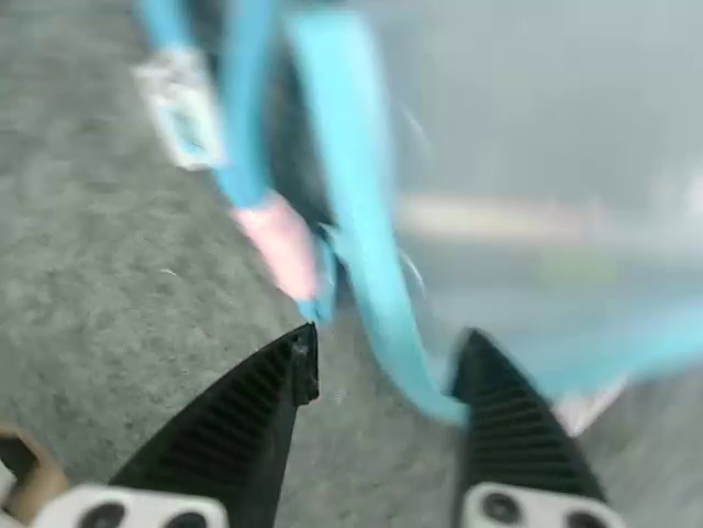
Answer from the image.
I'd like to know which is nearer the camera: the spot at column 593, row 374 or the spot at column 156, row 210.
[A] the spot at column 593, row 374
[B] the spot at column 156, row 210
Answer: [B] the spot at column 156, row 210
Determine the distance from the spot at column 93, row 102 to the spot at column 64, row 506.
[A] 112 millimetres
[B] 182 millimetres
Answer: [A] 112 millimetres
For the spot at column 64, row 506 and the spot at column 93, row 102, whose distance to the camera is larger?
[A] the spot at column 93, row 102
[B] the spot at column 64, row 506
Answer: [A] the spot at column 93, row 102
Out of the spot at column 469, row 141 and the spot at column 634, row 429, which one is the farther away?
[A] the spot at column 469, row 141
[B] the spot at column 634, row 429
Answer: [B] the spot at column 634, row 429
Distance of the spot at column 33, row 209 from the lens?
[A] 42 millimetres
[B] 277 millimetres
[C] 79 millimetres
[D] 148 millimetres
Answer: [D] 148 millimetres
